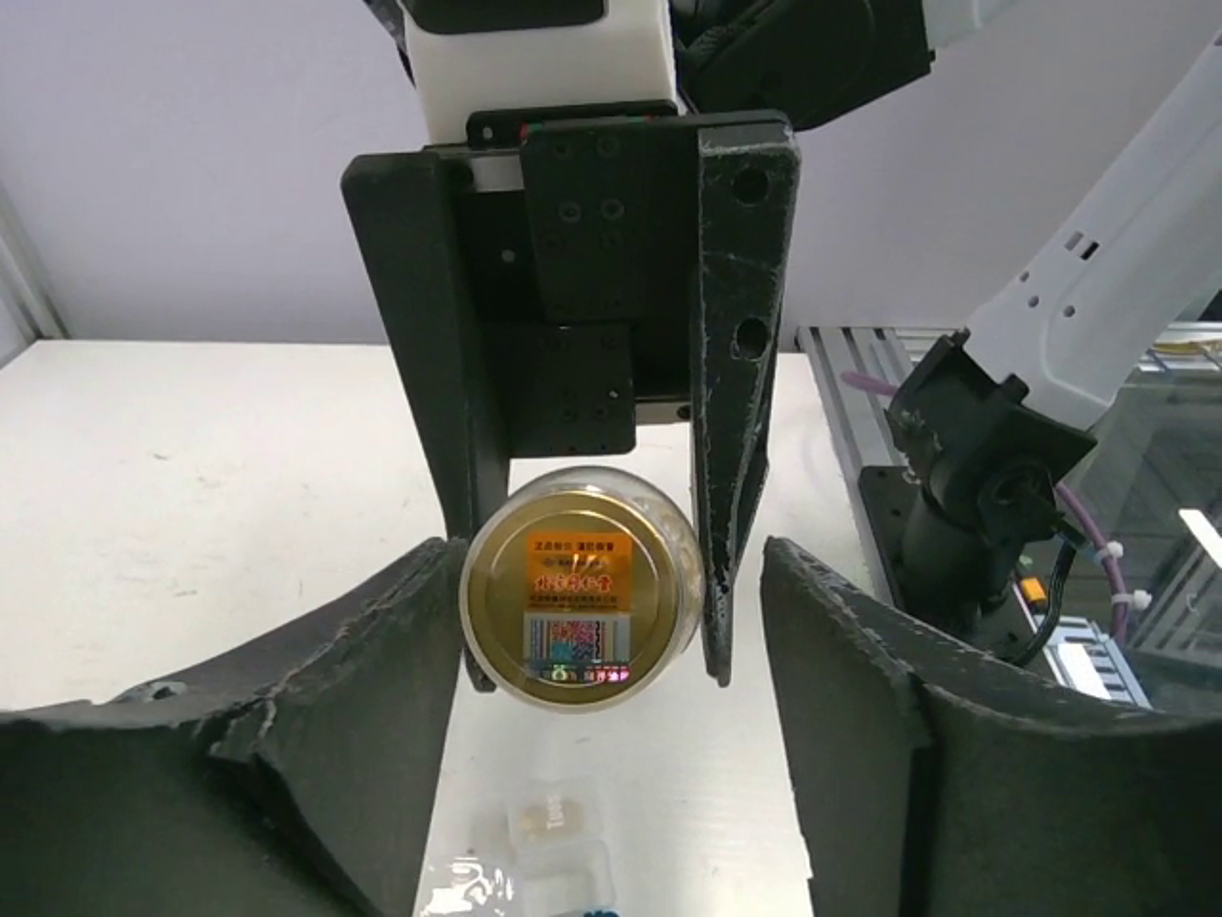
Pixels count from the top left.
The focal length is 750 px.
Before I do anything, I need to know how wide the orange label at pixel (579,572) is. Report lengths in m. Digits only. 0.018
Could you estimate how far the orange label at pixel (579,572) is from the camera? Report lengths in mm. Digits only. 129
